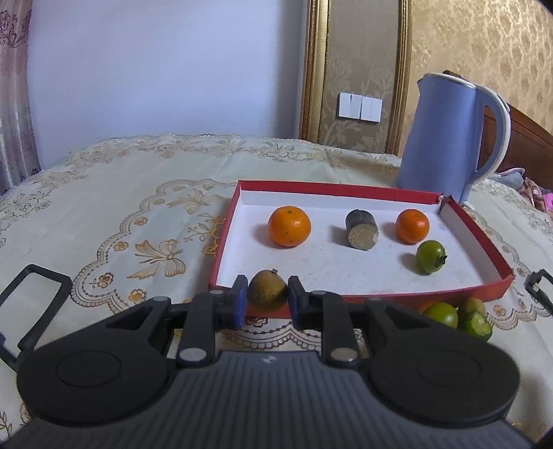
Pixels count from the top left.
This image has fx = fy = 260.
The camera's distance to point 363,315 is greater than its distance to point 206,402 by 2 in.
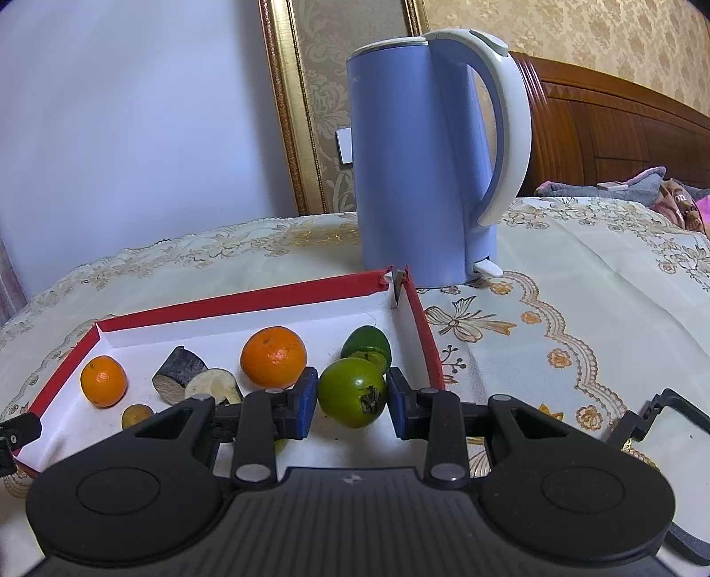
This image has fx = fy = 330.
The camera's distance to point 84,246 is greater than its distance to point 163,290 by 17 in.
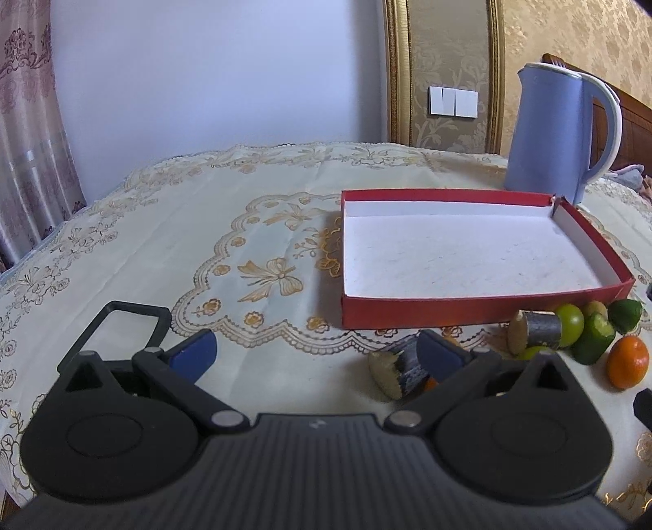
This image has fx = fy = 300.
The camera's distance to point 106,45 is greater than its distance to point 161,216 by 10 in.
